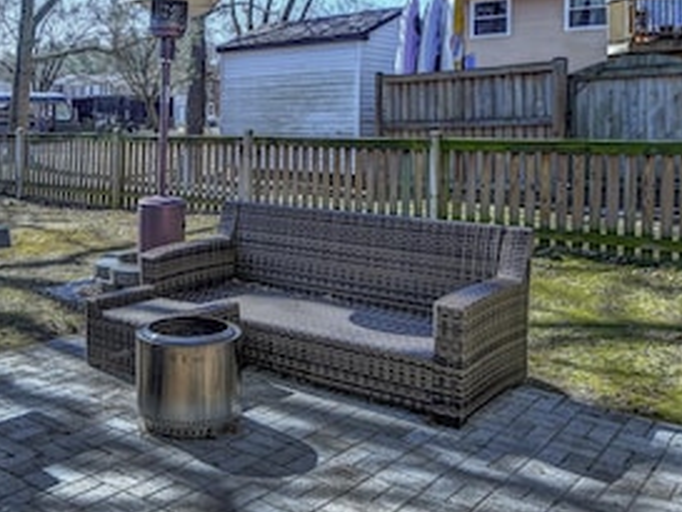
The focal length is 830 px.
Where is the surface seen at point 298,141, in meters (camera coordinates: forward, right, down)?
(9.60, -0.52, -1.32)

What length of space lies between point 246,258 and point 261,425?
142cm

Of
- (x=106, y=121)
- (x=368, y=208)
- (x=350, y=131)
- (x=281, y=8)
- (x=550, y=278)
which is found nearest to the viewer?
(x=550, y=278)

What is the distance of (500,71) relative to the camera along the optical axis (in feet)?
40.0

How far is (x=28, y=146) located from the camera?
42.2 ft

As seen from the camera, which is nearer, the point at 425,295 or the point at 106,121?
the point at 425,295

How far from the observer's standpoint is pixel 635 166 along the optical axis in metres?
7.74

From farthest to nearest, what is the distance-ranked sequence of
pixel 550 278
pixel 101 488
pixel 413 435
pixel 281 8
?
pixel 281 8
pixel 550 278
pixel 413 435
pixel 101 488

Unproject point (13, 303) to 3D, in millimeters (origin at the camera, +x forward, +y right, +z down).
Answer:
(5696, -2380, 350)

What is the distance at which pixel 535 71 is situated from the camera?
12034mm

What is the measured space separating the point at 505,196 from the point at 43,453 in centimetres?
603

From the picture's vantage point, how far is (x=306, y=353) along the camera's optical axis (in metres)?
4.03

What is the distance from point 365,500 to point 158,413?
949 mm

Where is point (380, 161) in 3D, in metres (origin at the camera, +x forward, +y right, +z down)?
(8.97, 0.37, -1.00)

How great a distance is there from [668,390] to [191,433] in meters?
2.52

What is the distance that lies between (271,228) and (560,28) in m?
18.4

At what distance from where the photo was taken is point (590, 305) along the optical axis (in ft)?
21.1

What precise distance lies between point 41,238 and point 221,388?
6.17 meters

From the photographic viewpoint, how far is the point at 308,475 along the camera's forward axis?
315cm

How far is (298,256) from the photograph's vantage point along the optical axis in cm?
467

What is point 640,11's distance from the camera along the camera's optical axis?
18.4 metres

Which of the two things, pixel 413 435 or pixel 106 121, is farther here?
pixel 106 121
